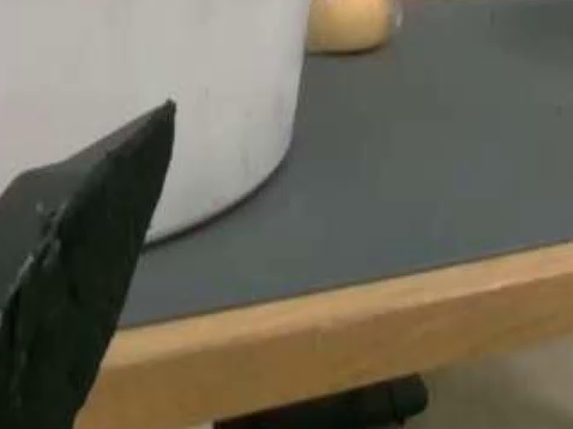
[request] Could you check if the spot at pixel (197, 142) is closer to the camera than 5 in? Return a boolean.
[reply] false
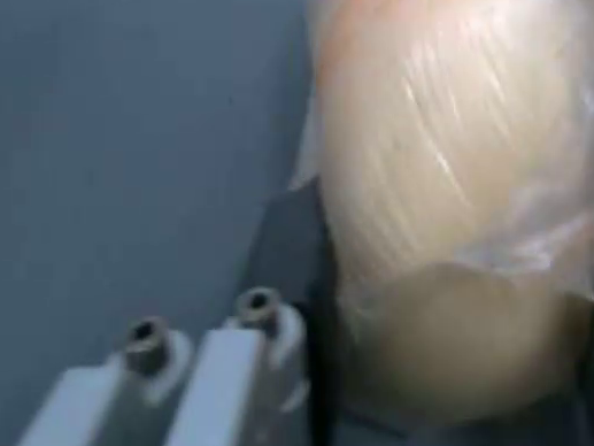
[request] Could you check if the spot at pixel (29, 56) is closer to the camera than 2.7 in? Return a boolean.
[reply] false
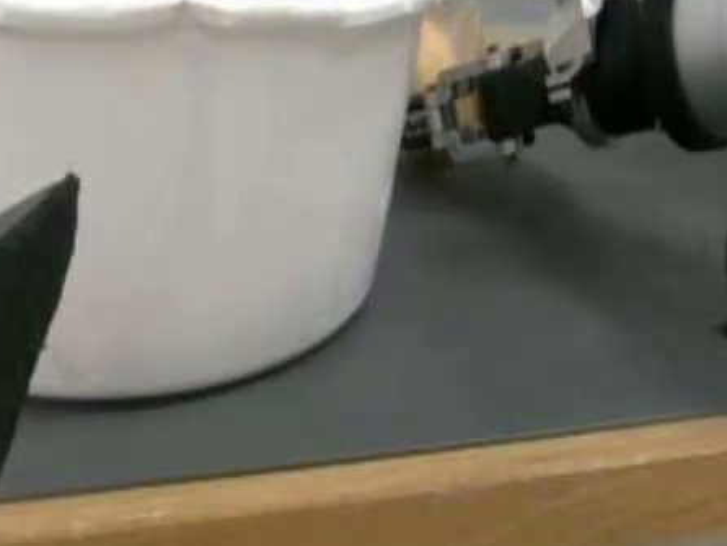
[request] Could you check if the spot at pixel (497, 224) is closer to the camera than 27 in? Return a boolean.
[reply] true
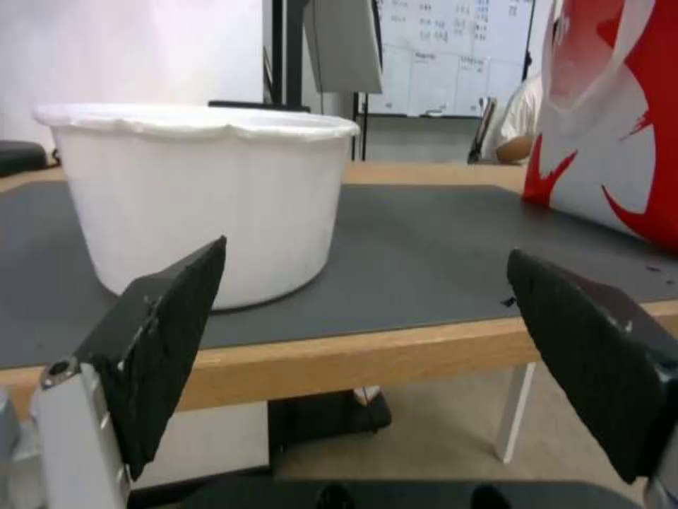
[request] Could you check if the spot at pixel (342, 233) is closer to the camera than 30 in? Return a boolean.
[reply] true
